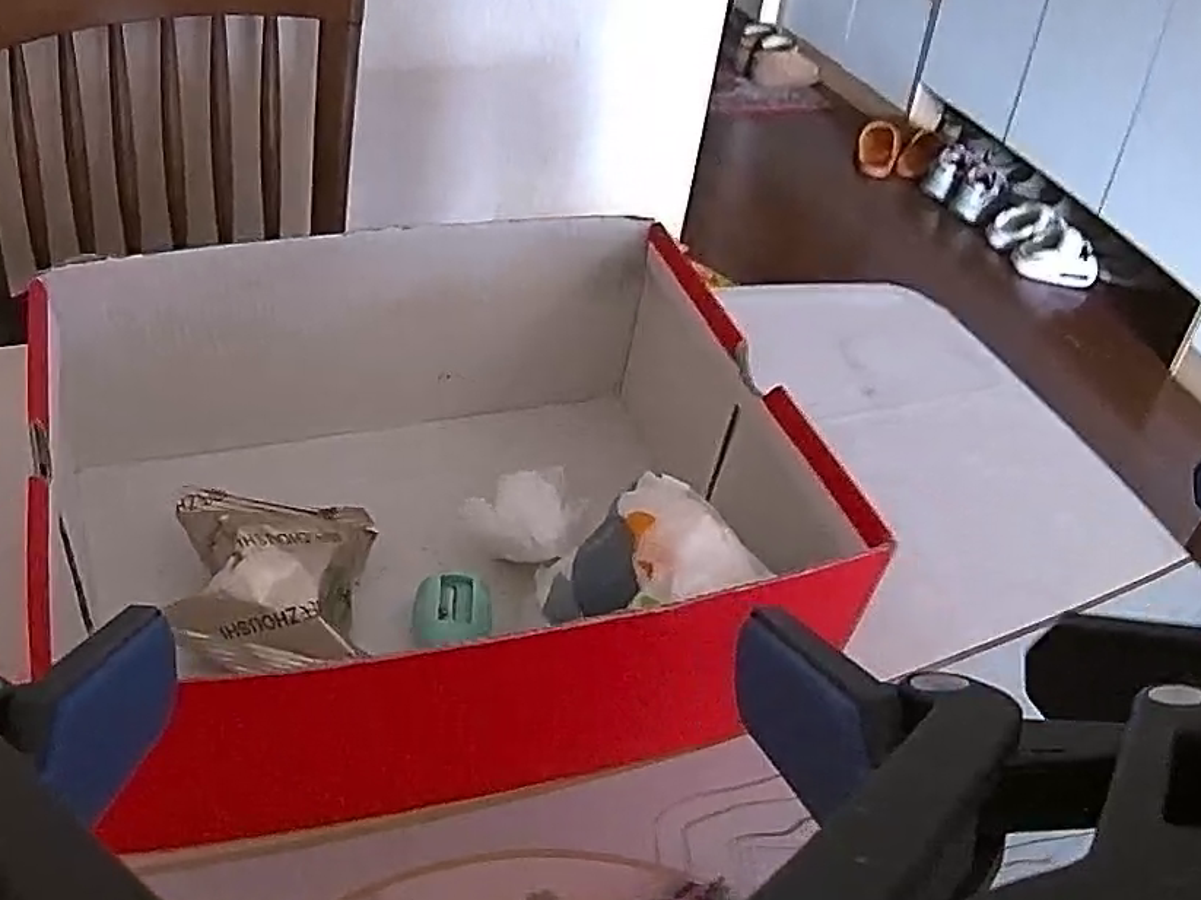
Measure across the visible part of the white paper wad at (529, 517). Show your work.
Real span ≈ 4.5 cm
Edges: (480, 552), (565, 493)
Apparent span = √((565 - 480)² + (552 - 493)²) = 103 px
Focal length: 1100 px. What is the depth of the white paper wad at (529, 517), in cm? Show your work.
Distance = focal length · real span / apparent span = 1100 · 4.5 / 103 = 48.1 cm
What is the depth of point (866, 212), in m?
2.438
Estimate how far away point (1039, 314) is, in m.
2.137
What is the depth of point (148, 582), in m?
0.450
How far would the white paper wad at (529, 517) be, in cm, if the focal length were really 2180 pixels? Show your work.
Distance = focal length · real span / apparent span = 2180 · 4.5 / 103 = 95.2 cm
